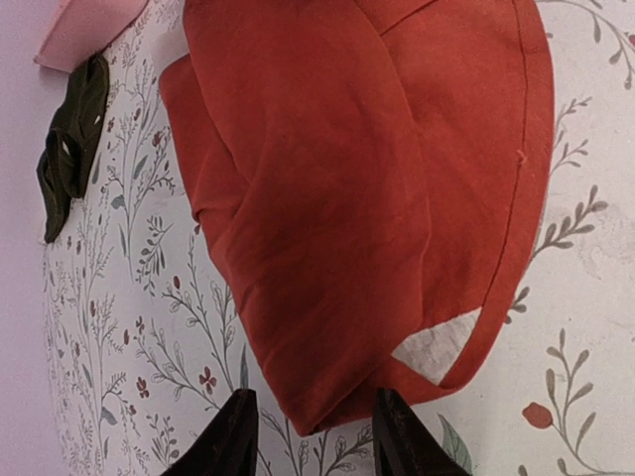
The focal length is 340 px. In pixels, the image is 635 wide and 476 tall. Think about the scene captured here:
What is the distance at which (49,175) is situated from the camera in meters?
0.303

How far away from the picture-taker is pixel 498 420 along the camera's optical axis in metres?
0.087

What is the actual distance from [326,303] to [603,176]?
0.103 metres

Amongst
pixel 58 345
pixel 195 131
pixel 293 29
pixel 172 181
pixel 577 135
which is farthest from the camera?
pixel 58 345

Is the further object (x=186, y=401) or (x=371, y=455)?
(x=186, y=401)

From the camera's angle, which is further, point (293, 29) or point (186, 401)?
point (186, 401)

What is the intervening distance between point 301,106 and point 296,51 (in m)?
0.031

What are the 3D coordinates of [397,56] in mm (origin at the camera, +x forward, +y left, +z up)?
(117, -32, 69)

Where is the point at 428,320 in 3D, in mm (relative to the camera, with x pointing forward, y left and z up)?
(105, -37, -29)

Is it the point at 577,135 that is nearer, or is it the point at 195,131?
the point at 577,135

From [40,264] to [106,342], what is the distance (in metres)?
0.270

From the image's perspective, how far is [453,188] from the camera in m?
0.103

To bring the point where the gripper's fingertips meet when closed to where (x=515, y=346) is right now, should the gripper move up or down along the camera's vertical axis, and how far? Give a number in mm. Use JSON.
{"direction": "up", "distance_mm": 17}

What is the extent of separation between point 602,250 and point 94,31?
0.473 metres

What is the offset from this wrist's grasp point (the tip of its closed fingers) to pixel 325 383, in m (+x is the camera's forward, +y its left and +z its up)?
(0.020, -0.004, -0.002)

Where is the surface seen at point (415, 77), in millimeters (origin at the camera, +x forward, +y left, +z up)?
(112, -37, 57)

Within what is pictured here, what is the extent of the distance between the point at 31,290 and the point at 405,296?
0.507m

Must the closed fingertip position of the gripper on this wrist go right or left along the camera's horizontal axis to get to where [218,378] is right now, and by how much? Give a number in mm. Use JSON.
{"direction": "left", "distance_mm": 48}

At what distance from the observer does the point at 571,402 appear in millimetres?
75

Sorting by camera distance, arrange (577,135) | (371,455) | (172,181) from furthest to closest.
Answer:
(172,181) → (371,455) → (577,135)

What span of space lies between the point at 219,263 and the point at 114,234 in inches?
5.95

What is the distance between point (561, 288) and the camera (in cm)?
8.3

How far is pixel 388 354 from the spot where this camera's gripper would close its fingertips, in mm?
30

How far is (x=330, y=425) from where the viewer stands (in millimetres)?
115

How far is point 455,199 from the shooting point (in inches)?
4.02

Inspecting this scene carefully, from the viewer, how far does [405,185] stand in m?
0.109

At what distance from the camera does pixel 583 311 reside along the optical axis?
7.7cm
